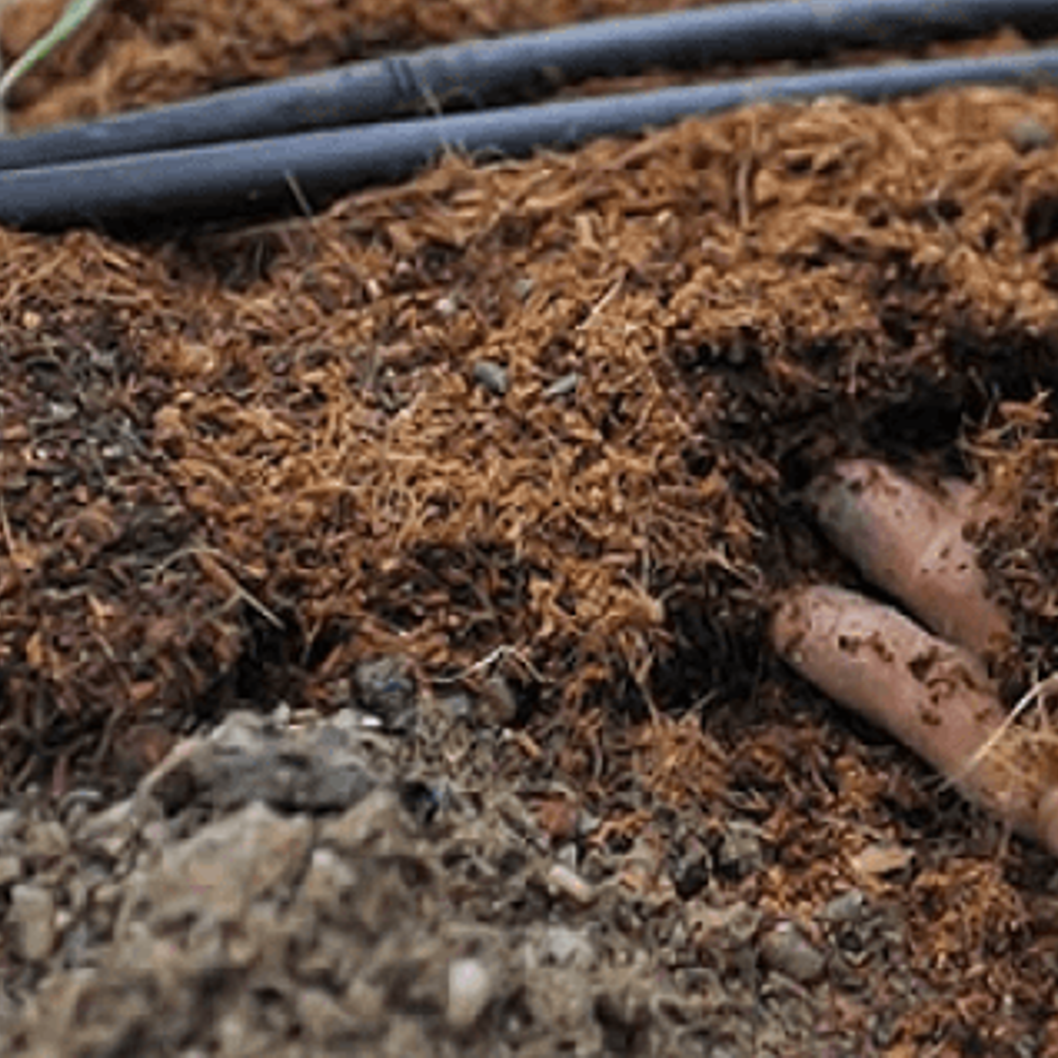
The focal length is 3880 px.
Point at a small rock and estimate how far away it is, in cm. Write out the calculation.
Pixel: (264, 770)
Edges: (151, 773), (367, 766)
Size in pixels = √((367 − 151)² + (773 − 766)²) = 216 px
Real size ≈ 4.9 cm
Distance = focal length × real size ÷ size in pixels = 3880 × 4.9 ÷ 216 = 88.0 cm
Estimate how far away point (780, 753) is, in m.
0.983
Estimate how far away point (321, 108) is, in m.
1.122
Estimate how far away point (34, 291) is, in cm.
99.0
